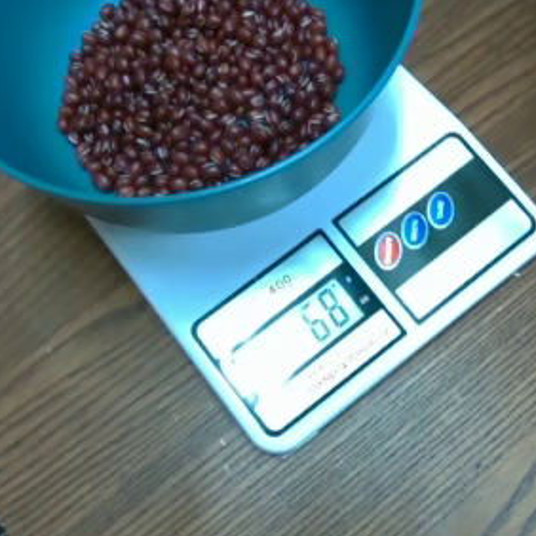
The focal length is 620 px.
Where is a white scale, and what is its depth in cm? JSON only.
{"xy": [303, 297], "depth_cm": 25.0}
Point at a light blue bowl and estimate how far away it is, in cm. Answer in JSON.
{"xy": [6, 4], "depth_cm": 23.5}
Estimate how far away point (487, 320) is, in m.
0.262
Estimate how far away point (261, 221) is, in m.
0.258
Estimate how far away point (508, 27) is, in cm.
30.8
